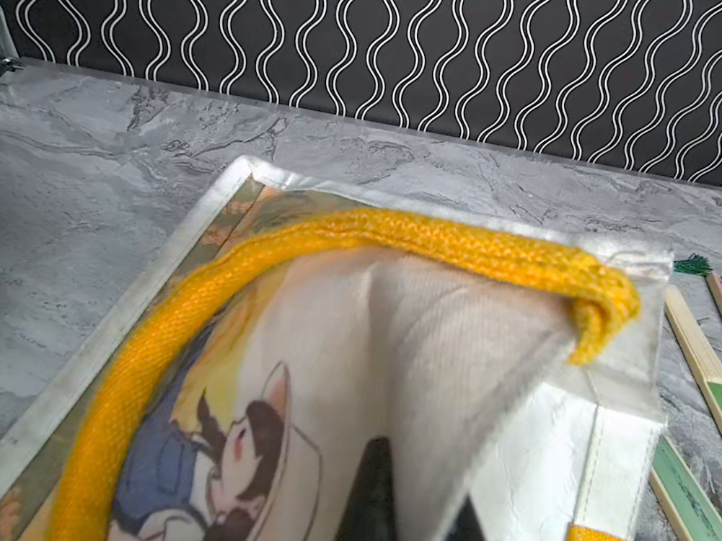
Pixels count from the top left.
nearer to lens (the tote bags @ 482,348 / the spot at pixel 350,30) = the tote bags @ 482,348
